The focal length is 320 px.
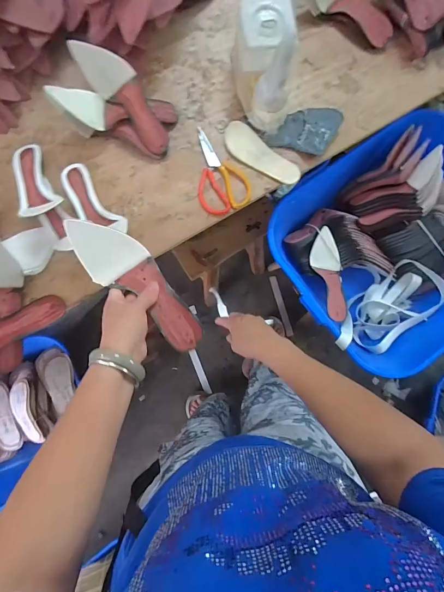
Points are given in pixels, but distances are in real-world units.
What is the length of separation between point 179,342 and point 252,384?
0.588 meters

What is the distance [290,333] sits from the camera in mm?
1375

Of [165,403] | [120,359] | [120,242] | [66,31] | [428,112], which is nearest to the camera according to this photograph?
[120,359]

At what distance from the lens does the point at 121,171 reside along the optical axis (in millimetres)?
679

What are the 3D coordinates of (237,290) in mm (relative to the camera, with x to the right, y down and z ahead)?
(68, -23, 1392)

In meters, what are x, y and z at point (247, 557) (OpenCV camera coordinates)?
(0.017, 0.170, 0.208)

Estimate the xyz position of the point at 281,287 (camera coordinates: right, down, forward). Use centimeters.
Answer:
(25.6, -3.9, 137.1)

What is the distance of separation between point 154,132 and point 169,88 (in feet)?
0.423

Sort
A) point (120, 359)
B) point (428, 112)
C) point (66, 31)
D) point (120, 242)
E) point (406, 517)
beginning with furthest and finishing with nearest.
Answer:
point (428, 112)
point (66, 31)
point (120, 242)
point (120, 359)
point (406, 517)

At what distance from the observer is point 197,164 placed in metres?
0.684

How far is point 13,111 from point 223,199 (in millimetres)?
487

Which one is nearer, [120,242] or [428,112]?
[120,242]

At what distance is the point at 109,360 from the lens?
1.251 feet

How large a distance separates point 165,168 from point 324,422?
572mm

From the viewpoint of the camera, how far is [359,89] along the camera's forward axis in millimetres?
731

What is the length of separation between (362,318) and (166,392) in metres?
0.846

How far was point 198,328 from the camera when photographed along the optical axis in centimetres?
47.0

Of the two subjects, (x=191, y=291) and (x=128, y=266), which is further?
(x=191, y=291)

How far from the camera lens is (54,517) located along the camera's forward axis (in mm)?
296

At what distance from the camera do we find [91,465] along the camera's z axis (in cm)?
33.4

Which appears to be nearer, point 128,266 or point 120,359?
point 120,359

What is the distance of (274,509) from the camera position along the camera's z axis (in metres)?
0.258

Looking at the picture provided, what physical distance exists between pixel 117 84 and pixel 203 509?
0.753 metres
